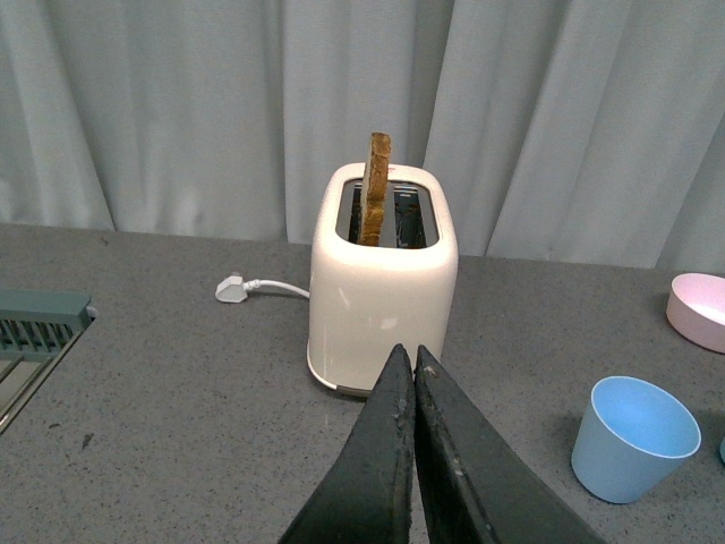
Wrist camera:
Estimate depth: the spot at column 445, row 462. Answer in inches.
Answer:
2.8
How far apart, point to point, are the spot at column 557, row 387 and the spot at column 214, row 324, in inches?
Answer:
15.3
Where along the depth axis is the spot at column 463, row 294, counting from the camera, in inches?
Answer:
24.1
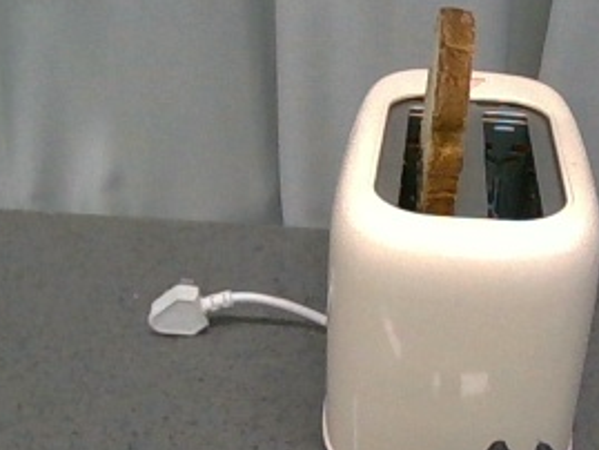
Estimate depth: the spot at column 199, row 250. Answer in inches.
Answer:
27.5
How far apart, point to point, are the spot at column 361, row 226 and the spot at column 152, row 132, in inches?
Answer:
14.2
Where along the depth axis is the spot at column 188, row 214, counting from the camera, in inches?
Answer:
29.6
